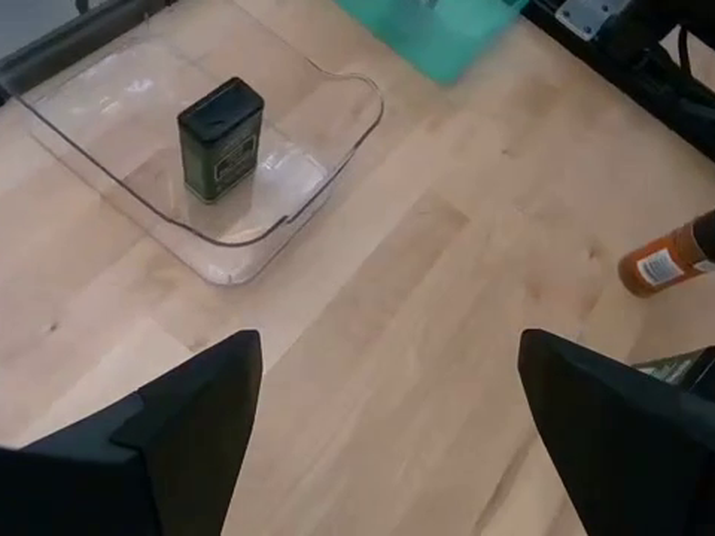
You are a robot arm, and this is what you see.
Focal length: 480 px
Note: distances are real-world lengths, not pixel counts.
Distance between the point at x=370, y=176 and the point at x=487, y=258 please 13.0 cm
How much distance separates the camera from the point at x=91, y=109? 39.4 cm
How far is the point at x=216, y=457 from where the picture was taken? 8.0 cm
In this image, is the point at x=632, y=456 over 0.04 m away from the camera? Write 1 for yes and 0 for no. 1
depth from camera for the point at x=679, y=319 47.5 cm
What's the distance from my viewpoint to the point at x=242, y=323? 36.3 cm
